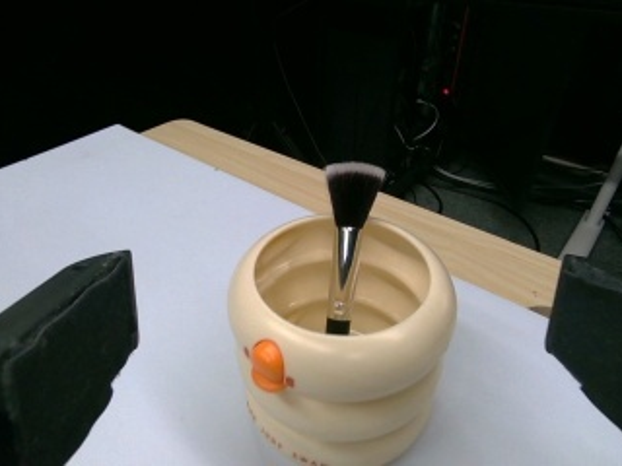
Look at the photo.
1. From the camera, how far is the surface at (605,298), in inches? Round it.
3 in
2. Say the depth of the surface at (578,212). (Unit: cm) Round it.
155 cm
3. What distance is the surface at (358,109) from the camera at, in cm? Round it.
134 cm
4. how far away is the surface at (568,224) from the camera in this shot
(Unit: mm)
1497 mm
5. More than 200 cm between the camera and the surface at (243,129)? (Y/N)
N
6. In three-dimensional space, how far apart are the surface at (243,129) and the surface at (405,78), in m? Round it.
0.59 m
